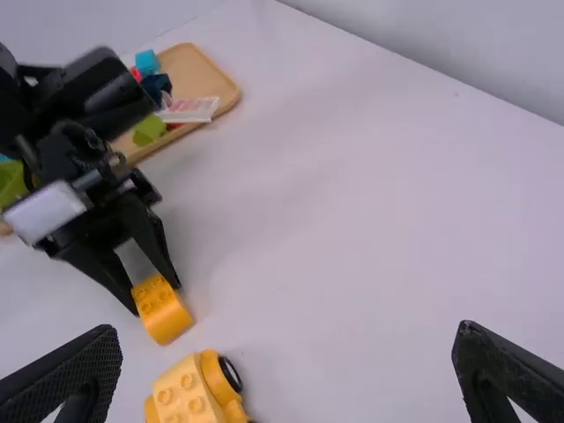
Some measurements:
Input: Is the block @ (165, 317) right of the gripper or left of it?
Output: Left!
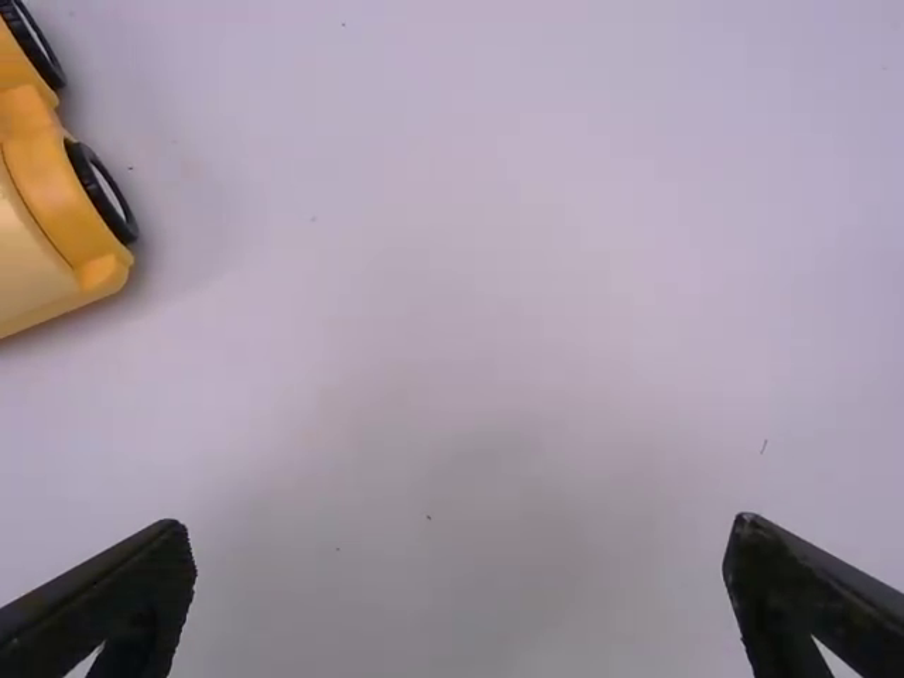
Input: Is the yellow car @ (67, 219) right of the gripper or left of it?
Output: Left!
